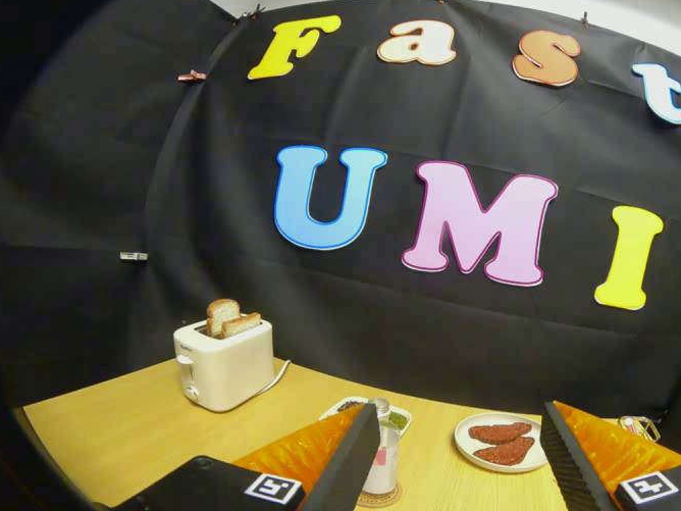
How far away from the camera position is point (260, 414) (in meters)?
0.595

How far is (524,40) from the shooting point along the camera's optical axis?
2.205 feet

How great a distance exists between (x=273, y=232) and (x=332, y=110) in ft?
1.374

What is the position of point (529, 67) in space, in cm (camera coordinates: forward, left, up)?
(67.0, -44.5, 60.9)

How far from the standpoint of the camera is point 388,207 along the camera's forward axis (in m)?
0.810

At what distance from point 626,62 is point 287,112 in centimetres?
103.6

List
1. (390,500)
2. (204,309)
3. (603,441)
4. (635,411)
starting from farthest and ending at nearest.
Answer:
(204,309) > (635,411) > (390,500) > (603,441)

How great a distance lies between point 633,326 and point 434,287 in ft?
1.727

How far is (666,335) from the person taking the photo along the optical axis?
516mm

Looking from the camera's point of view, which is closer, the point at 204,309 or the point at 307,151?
the point at 307,151

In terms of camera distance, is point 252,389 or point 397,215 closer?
point 252,389

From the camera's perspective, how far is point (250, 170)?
988 mm

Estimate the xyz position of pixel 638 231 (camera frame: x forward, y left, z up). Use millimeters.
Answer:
(560, -693, 82)

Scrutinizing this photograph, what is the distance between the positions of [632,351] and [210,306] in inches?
39.51

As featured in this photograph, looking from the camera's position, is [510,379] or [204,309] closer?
[510,379]

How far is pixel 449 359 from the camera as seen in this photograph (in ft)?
2.474

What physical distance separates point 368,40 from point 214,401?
1147 mm

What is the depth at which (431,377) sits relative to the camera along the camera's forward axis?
77.4 cm

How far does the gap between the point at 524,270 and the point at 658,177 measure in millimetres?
474

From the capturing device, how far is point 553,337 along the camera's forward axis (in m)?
0.650

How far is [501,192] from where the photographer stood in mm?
703

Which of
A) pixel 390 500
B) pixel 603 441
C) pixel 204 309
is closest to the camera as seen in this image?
pixel 603 441

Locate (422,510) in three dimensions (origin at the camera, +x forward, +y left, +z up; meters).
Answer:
(0.299, -0.061, -0.369)
